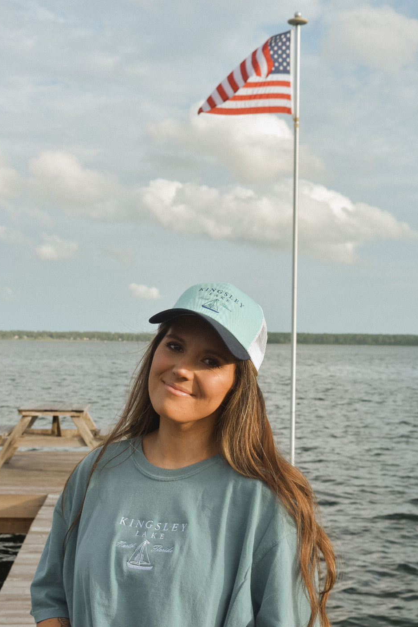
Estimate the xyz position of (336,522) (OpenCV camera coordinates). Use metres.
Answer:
(2.21, 3.63, 11.35)

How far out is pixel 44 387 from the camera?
1612 inches

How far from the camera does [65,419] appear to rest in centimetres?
2380

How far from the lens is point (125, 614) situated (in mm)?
1490

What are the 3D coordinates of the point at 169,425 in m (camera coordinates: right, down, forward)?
(-0.10, 0.29, 1.67)

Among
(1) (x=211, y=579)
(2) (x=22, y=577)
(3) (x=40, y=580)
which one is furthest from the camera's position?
(2) (x=22, y=577)

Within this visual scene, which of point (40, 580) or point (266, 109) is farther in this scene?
point (266, 109)

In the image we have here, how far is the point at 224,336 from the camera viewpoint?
156 centimetres

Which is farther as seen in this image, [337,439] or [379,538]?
[337,439]

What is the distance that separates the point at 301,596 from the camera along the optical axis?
4.90 feet

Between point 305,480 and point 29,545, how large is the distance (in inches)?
181

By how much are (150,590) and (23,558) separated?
13.8ft

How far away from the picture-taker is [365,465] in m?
17.3

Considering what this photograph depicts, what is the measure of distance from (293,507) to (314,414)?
2752cm

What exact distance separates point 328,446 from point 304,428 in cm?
357

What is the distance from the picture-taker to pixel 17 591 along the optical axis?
4580mm

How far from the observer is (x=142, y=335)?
208cm

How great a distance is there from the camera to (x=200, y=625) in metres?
1.44

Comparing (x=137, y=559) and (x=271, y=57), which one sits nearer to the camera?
(x=137, y=559)

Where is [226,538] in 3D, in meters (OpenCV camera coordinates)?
(0.04, 0.51, 1.48)

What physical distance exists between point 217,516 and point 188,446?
214 mm

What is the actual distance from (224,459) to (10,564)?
28.1 ft

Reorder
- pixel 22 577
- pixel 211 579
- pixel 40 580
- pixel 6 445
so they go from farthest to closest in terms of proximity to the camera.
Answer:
pixel 6 445 > pixel 22 577 > pixel 40 580 > pixel 211 579
